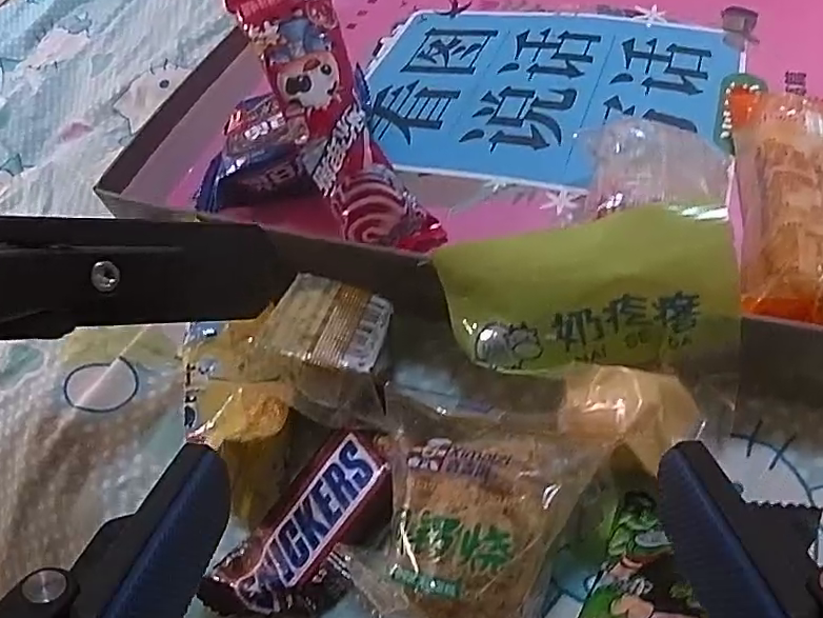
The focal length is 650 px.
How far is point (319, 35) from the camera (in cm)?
20.3
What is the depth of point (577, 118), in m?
0.24
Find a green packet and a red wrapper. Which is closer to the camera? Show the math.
Green packet: at (633, 287), depth ≈ 14.5 cm
Red wrapper: at (282, 7), depth ≈ 20.4 cm
Compare the depths: 14.5 < 20.4
Answer: green packet
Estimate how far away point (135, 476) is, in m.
0.20
